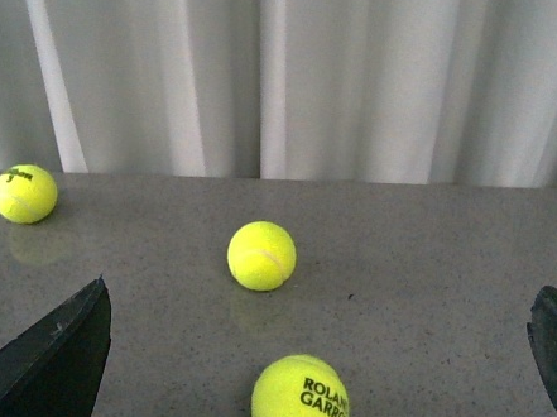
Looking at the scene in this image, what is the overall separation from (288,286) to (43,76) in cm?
40.3

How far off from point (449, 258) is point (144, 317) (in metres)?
0.33

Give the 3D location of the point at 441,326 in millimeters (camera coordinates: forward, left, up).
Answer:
(473, -151, -109)

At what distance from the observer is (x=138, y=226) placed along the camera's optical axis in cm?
59.5

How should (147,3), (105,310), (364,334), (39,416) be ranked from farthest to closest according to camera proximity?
(147,3), (364,334), (105,310), (39,416)

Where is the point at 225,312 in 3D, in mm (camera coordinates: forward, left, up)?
(480, 50, -98)

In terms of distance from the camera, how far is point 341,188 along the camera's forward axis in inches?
26.68

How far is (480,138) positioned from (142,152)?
47.8 cm

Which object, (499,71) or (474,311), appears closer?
(474,311)

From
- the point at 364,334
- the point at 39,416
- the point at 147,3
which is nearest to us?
the point at 39,416

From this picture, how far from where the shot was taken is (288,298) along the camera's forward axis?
0.50 m

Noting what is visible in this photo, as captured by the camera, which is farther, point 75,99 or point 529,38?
point 75,99

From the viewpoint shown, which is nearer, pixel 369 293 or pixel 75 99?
pixel 369 293

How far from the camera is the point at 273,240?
1.579ft

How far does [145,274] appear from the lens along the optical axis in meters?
0.52

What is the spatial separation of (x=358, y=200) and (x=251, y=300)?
23.0cm

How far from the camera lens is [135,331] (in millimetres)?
459

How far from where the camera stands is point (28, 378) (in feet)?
0.24

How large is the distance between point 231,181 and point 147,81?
17.5 cm

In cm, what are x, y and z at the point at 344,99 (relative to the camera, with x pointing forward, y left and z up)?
(66.1, -8.7, 14.5)

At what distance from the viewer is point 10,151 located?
711 millimetres

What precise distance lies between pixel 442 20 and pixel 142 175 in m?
0.43

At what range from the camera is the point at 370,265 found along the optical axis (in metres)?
0.54
